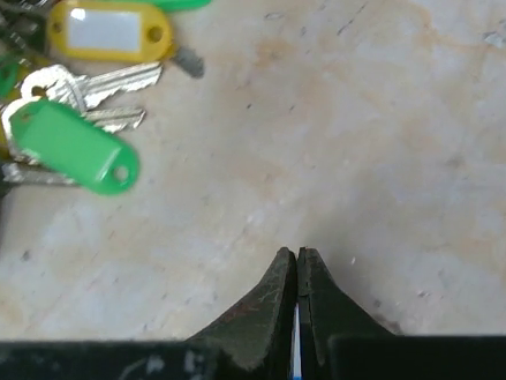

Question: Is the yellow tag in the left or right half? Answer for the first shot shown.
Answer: Left

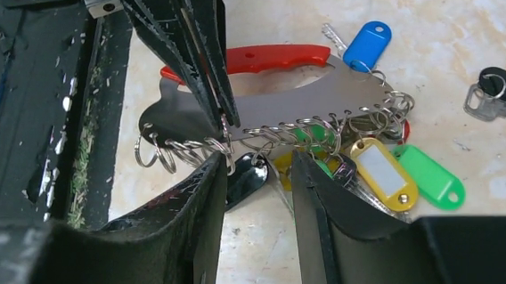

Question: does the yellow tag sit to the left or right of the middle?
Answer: Right

